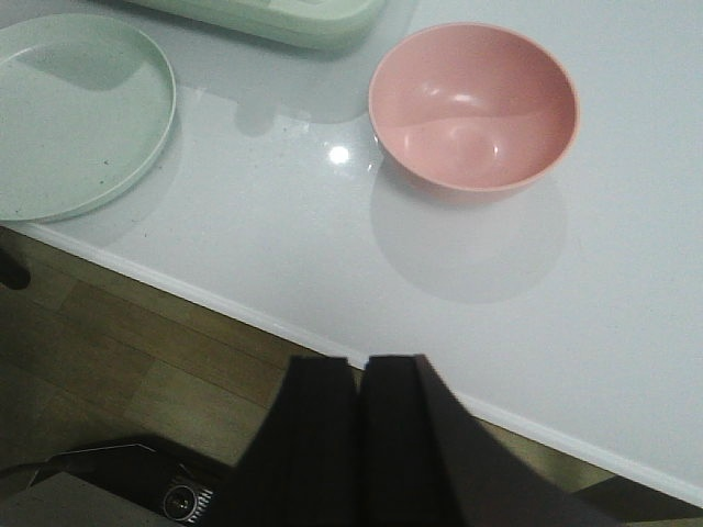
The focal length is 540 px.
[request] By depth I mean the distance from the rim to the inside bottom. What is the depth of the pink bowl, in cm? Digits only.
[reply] 5
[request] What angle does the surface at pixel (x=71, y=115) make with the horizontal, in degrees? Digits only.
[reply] 1
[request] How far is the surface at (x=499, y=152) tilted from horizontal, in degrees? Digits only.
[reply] 11
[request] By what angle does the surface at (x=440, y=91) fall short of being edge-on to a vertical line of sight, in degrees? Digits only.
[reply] 34
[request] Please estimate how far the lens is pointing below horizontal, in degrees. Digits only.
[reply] 67
